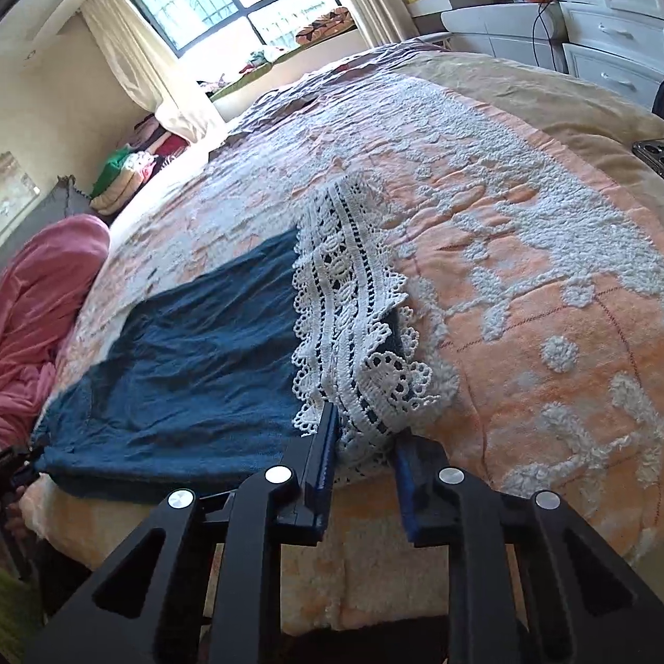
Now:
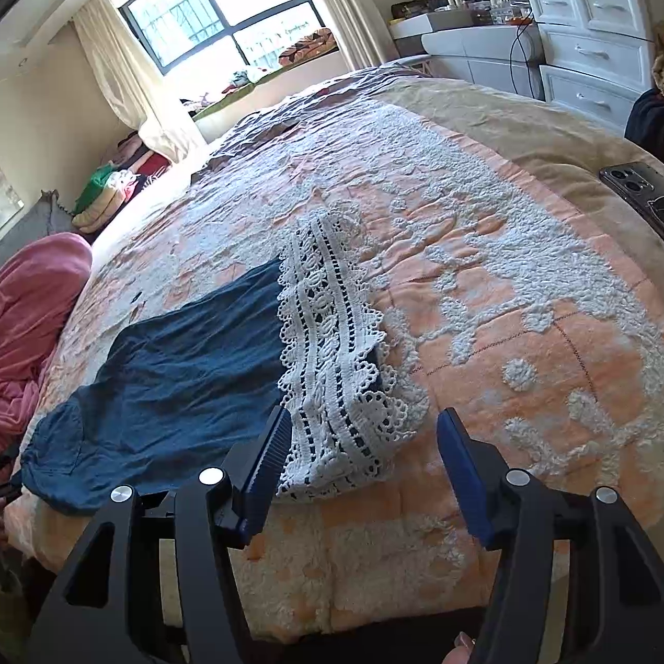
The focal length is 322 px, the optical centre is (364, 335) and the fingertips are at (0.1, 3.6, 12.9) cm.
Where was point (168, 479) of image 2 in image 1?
[173, 457]
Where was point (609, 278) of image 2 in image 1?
[651, 253]
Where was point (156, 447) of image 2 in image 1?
[162, 424]
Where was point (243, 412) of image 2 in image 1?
[257, 389]
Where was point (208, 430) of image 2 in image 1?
[220, 408]
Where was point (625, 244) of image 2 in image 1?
out of view
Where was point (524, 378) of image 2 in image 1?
[565, 358]
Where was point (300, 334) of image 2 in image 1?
[316, 303]
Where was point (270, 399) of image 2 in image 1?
[283, 375]
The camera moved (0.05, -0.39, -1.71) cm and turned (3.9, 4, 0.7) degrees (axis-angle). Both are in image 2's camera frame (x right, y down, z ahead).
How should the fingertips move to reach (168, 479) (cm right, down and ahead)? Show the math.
In image 1: (173, 457)
Lens distortion: too large to triangulate
Depth ≈ 17.2 cm
Right of the camera ≈ -13.2 cm
Down from the camera ≈ 9.7 cm
From the fingertips = (right, down, depth) − fingertips = (-13.2, 9.7, 17.2) − (0.1, 3.6, 12.9) = (-13.3, 6.1, 4.3) cm
Between the fingers? no
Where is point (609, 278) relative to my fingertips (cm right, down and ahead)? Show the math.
In image 1: (651, 253)
Lens distortion: too large to triangulate
Depth ≈ 14.8 cm
Right of the camera ≈ 14.6 cm
Down from the camera ≈ -3.4 cm
From the fingertips = (right, down, depth) − fingertips = (14.6, -3.4, 14.8) − (0.1, 3.6, 12.9) = (14.5, -7.0, 1.9) cm
Between the fingers? no
